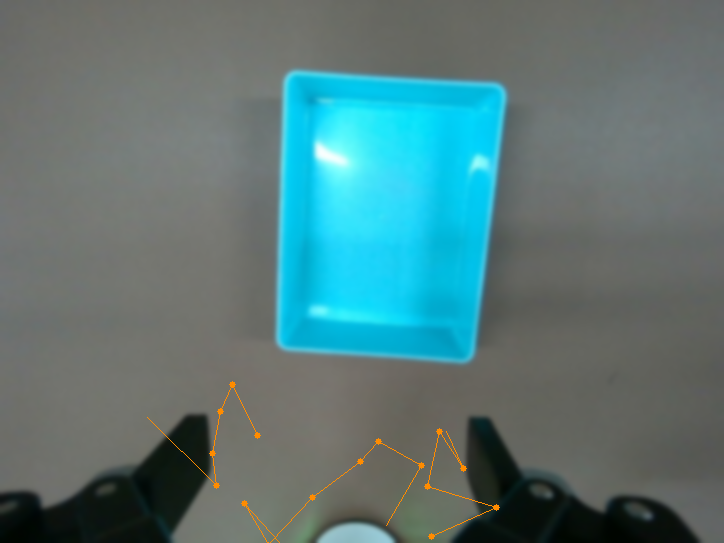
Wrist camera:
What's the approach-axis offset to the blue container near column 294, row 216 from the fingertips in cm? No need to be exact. 41
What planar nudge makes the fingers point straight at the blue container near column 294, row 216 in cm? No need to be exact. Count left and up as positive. 8, 10
